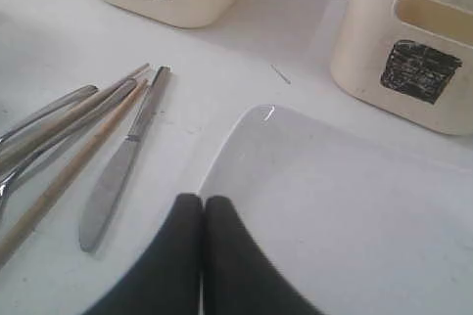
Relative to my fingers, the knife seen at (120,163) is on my left.
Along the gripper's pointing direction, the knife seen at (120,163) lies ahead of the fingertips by 22.9 cm.
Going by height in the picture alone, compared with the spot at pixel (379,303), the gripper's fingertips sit higher.
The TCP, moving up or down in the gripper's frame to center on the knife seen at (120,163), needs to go 10.4 cm down.
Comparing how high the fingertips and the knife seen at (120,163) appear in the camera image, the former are lower.
